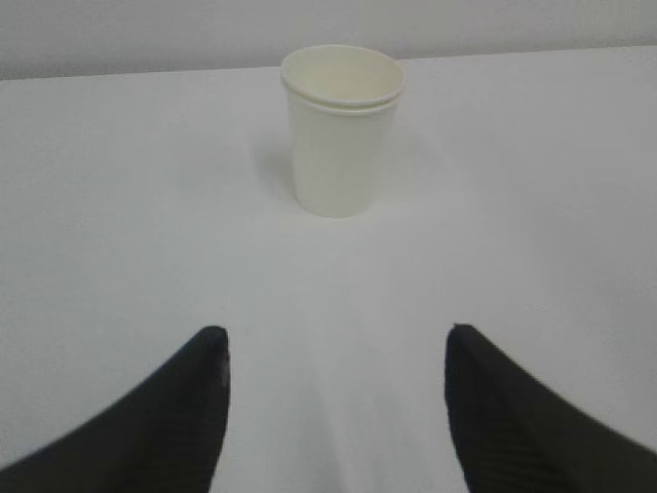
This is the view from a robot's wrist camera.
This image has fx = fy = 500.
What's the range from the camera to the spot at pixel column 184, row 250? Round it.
29 centimetres.

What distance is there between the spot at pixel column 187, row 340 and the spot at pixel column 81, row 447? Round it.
18 centimetres.

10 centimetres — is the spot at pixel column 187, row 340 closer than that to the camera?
No.

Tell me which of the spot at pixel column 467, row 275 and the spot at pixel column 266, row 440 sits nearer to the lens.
The spot at pixel column 266, row 440.

